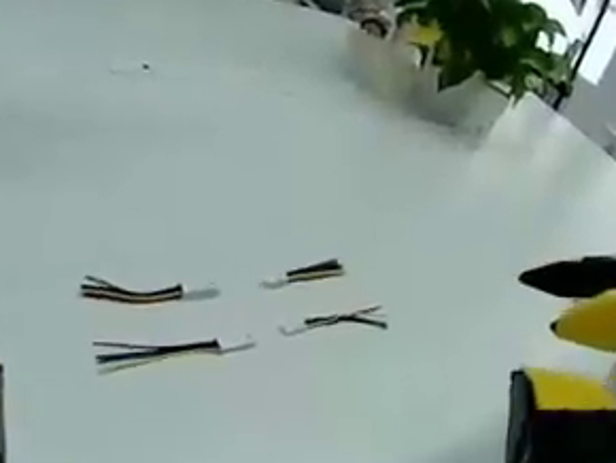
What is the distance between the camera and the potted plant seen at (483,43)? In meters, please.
Roughly 0.700 m.
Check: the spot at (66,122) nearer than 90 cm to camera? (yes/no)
Yes.
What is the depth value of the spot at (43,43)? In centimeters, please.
Roughly 46.8 cm.
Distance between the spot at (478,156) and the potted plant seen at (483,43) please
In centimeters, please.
Roughly 20.1 cm.
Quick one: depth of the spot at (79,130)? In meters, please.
Roughly 0.375 m.
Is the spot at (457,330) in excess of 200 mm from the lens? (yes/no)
Yes.
